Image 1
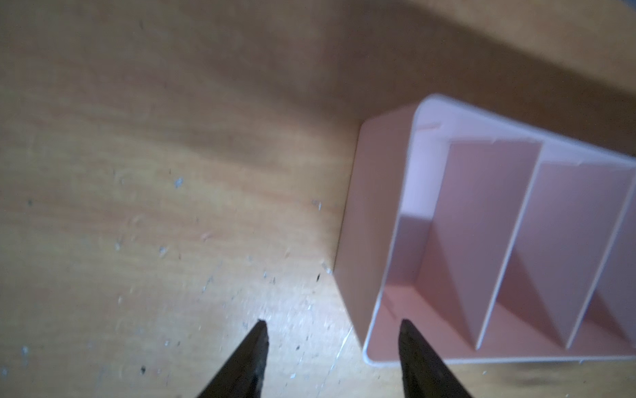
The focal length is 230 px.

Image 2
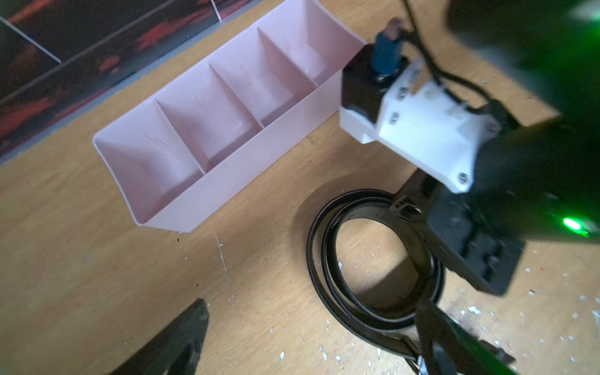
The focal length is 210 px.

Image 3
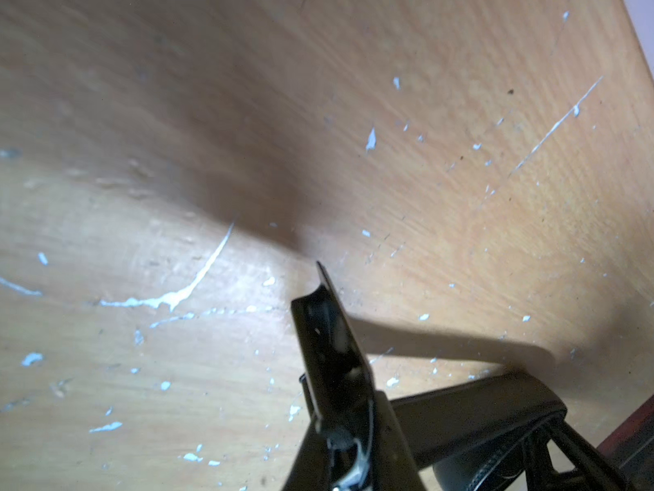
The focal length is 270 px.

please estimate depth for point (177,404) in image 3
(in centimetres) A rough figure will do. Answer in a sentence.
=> Along the camera's viewing axis, point (177,404) in image 3 is 14 centimeters out.
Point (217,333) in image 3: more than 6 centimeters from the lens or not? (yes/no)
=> Yes.
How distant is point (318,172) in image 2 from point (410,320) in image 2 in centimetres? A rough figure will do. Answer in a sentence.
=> In the real scene, point (410,320) in image 2 and point (318,172) in image 2 are separated by 20 centimeters, point to point.
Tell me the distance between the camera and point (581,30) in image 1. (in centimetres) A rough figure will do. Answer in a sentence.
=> Seen from the camera, point (581,30) in image 1 lies at a depth of 18 centimeters.
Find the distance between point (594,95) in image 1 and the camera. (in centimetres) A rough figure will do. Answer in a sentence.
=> Relative to the camera, point (594,95) in image 1 sits at a depth of 19 centimeters.
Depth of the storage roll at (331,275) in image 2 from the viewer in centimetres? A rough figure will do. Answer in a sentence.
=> The distance between the camera and the storage roll at (331,275) in image 2 comes out to 22 centimeters.
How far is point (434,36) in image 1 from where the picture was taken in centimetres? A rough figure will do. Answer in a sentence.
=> The range from the camera to point (434,36) in image 1 is 16 centimeters.
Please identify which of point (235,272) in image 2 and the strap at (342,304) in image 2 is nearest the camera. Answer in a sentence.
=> Between point (235,272) in image 2 and the strap at (342,304) in image 2, the lens is nearest to the strap at (342,304) in image 2.
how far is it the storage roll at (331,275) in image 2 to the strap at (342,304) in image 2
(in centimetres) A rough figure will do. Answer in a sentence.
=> The estimated distance from the strap at (342,304) in image 2 to the storage roll at (331,275) in image 2 is 3 centimeters.
